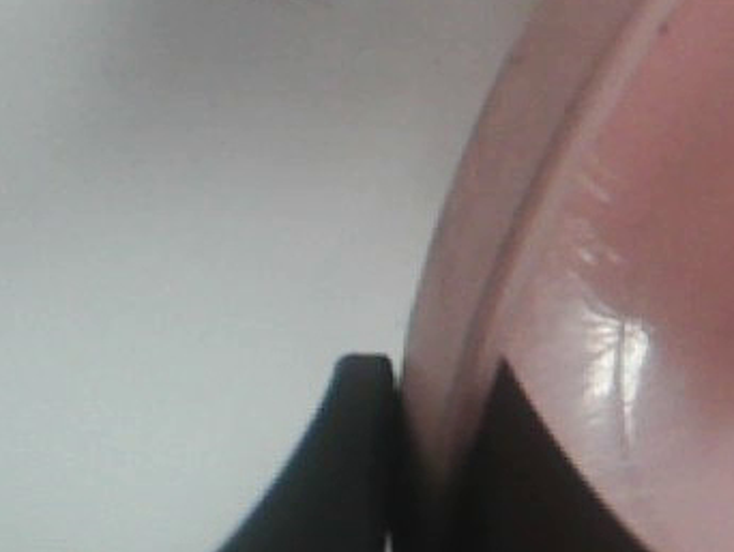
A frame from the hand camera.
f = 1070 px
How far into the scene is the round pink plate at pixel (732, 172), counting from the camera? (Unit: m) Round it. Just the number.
0.12
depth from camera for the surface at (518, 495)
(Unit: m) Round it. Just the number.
0.09
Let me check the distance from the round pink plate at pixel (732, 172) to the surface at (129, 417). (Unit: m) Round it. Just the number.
0.13
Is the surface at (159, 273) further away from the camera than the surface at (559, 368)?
yep
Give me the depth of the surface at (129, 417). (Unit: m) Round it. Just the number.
0.21
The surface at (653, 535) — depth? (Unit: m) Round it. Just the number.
0.13
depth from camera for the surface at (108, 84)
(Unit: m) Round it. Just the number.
0.18
